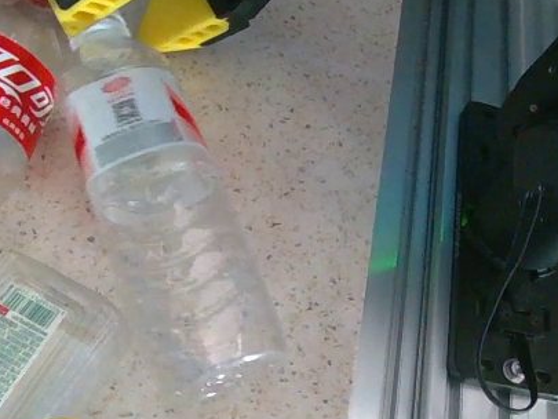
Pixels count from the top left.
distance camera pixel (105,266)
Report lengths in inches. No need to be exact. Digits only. 11
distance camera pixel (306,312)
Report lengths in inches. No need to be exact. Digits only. 11
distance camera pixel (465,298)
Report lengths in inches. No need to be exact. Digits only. 12
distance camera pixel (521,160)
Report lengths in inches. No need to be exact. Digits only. 9
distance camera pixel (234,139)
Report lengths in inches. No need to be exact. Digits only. 13
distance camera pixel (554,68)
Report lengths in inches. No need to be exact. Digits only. 9
